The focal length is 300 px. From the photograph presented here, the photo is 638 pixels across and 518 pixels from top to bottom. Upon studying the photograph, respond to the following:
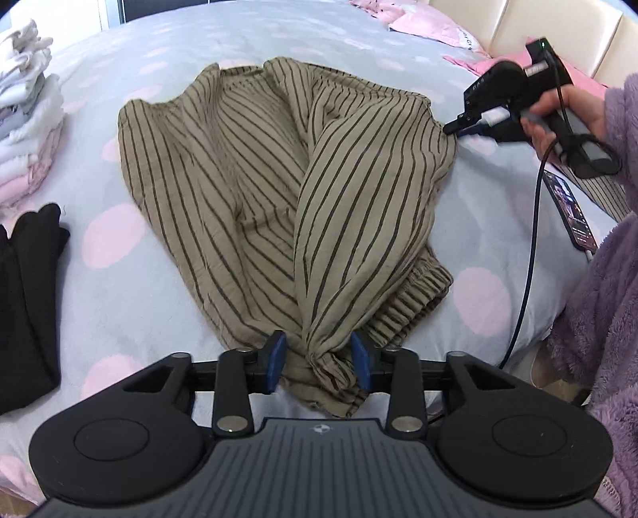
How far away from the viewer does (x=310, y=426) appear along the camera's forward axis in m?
0.062

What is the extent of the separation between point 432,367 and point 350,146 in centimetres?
20.8

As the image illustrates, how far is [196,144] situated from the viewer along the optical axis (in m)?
0.251

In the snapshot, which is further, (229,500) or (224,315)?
(224,315)

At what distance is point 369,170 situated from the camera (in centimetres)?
22.7

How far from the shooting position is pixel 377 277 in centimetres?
18.6

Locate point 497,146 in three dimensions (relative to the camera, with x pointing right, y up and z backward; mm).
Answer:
(266, 194, -366)

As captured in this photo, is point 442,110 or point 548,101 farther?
point 442,110

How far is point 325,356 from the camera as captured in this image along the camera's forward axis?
0.562 ft

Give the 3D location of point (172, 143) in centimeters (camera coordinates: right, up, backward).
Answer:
(-16.3, 13.8, -26.3)

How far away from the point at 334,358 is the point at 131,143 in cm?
31.0

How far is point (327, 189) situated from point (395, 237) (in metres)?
0.062

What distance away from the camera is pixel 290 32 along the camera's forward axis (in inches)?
21.46

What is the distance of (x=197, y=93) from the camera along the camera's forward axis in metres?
0.289

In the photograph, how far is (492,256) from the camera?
26.2cm

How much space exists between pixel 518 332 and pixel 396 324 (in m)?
0.132

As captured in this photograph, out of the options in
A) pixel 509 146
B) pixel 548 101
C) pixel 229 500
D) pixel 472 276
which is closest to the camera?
pixel 229 500

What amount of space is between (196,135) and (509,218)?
358 mm

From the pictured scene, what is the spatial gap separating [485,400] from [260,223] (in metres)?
0.199

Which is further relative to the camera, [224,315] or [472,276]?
[472,276]

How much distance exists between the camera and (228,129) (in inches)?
11.18

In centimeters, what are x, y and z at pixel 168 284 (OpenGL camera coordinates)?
(-11.9, -0.9, -20.3)

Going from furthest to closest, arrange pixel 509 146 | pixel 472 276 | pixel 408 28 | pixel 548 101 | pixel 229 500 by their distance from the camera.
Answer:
pixel 408 28
pixel 509 146
pixel 472 276
pixel 548 101
pixel 229 500
